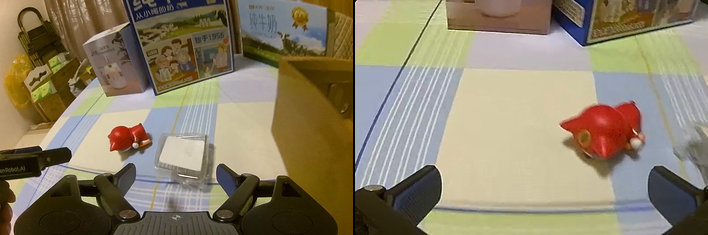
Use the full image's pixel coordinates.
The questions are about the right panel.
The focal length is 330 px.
From the image, the width of the red cat figurine @ (603, 136) is estimated at five centimetres.
